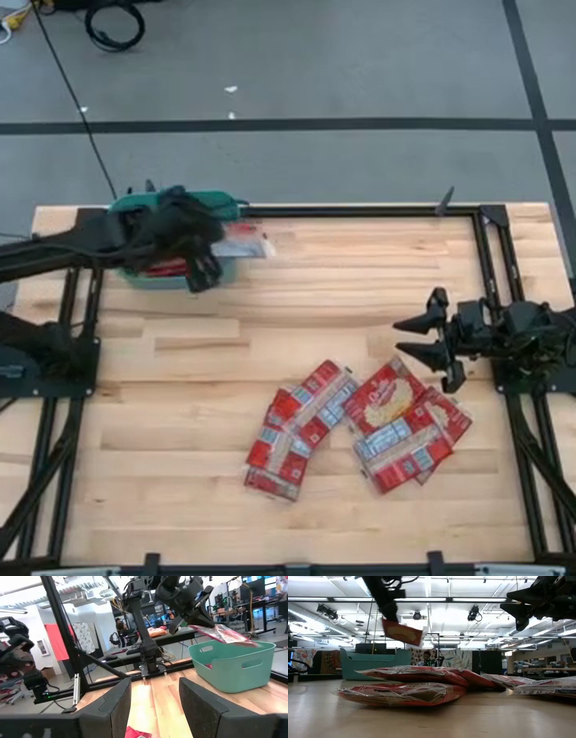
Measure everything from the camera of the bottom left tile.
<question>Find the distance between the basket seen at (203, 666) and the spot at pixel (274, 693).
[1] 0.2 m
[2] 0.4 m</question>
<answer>[1] 0.2 m</answer>
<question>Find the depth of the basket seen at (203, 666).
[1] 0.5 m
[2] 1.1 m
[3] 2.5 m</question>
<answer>[1] 0.5 m</answer>
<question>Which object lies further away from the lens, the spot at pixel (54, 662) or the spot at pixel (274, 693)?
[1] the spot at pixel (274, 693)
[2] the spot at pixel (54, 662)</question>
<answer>[2] the spot at pixel (54, 662)</answer>
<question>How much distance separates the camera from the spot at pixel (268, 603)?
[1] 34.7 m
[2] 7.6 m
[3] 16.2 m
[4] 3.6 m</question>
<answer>[4] 3.6 m</answer>
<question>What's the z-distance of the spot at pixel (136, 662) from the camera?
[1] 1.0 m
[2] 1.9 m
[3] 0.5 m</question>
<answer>[1] 1.0 m</answer>
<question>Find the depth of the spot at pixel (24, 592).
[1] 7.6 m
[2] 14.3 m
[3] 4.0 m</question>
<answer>[3] 4.0 m</answer>
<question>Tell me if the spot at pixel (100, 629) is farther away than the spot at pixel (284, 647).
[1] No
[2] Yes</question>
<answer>[2] Yes</answer>
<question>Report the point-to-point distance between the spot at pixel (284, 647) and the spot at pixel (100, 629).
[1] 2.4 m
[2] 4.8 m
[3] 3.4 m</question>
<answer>[2] 4.8 m</answer>
